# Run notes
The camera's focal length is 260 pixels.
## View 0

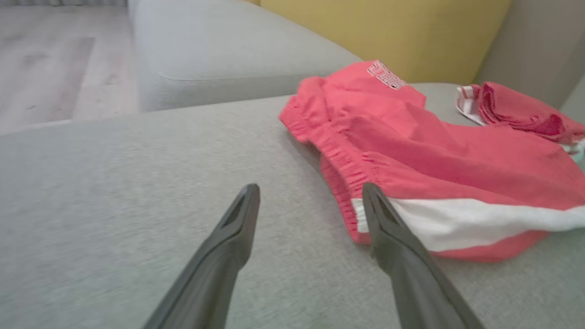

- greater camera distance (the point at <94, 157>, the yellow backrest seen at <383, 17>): yellow backrest seen at <383, 17>
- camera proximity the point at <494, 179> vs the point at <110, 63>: point at <494, 179>
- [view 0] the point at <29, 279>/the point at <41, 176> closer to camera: point at <29, 279>
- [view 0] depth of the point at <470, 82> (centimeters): 76.3
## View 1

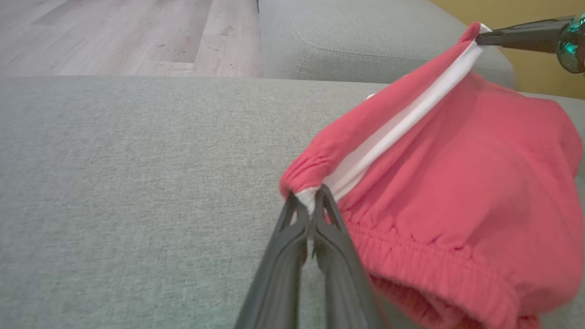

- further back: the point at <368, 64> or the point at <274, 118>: point at <368, 64>
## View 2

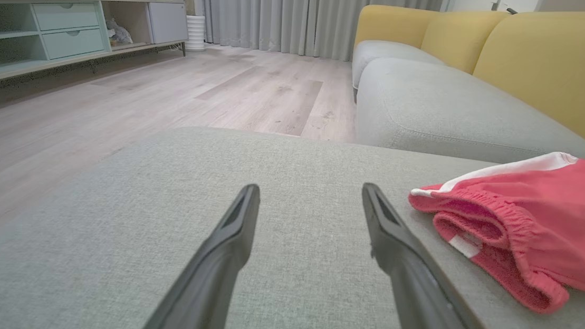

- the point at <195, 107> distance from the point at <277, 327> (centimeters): 150.3
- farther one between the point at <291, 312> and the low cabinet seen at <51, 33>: low cabinet seen at <51, 33>
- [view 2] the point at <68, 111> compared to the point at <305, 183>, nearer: point at <305, 183>
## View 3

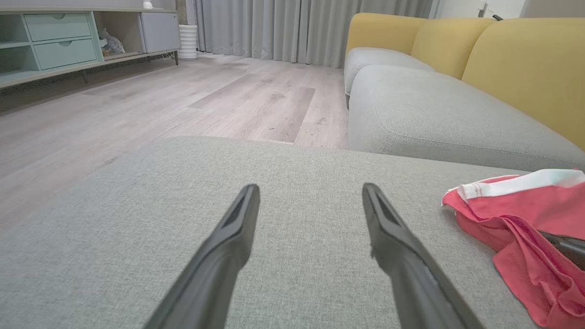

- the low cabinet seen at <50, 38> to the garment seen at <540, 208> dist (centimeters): 215.8
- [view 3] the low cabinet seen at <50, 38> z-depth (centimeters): 147.2
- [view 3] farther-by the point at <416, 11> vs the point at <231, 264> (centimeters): 295.0
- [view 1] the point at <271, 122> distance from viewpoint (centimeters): 21.6
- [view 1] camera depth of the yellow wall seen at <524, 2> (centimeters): 58.2
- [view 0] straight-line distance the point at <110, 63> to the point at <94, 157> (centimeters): 150.6
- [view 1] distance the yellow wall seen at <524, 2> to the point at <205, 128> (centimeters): 83.2
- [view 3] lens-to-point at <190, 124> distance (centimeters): 138.2
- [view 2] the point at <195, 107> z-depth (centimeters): 149.0
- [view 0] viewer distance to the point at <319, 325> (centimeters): 12.3
